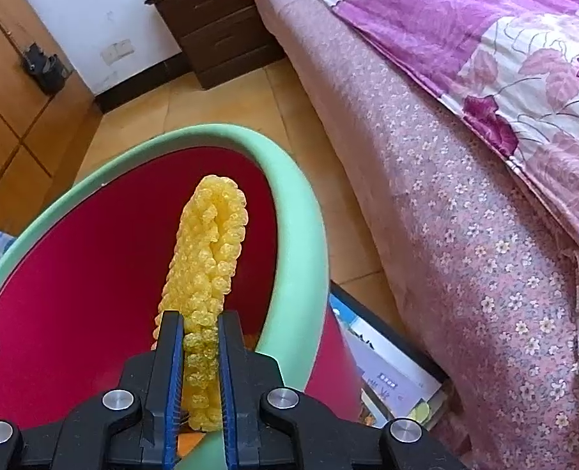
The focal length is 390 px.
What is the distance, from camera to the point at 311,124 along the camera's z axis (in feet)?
4.164

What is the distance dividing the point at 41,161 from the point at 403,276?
148.0 centimetres

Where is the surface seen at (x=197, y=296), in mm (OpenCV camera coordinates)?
(-27, 19, 117)

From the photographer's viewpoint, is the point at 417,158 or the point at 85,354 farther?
the point at 417,158

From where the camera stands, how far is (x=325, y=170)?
1095mm

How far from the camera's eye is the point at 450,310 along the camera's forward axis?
295 mm

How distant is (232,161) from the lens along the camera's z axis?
0.724 ft

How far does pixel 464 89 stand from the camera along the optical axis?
1.099ft

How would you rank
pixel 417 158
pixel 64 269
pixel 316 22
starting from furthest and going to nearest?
pixel 316 22 > pixel 417 158 > pixel 64 269

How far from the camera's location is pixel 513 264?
0.829 feet

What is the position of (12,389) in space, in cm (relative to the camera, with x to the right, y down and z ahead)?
(-18.2, 11.0, 20.6)

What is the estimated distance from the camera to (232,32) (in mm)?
1543

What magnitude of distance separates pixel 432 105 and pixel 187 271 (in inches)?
14.05

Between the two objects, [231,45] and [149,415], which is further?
[231,45]

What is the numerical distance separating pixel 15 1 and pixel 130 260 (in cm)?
191.2

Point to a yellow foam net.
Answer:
(212,244)

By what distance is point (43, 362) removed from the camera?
248 mm

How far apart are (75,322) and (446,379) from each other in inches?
14.01
